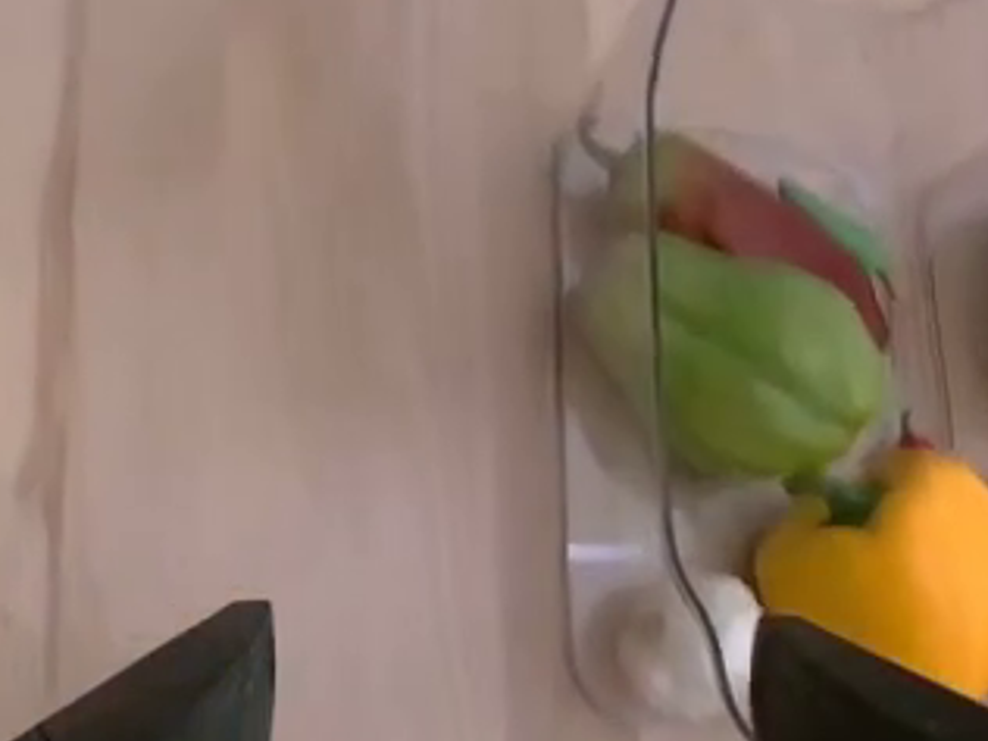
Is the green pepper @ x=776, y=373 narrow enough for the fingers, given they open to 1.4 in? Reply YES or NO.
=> NO
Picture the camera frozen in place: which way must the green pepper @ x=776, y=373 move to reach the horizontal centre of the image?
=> left
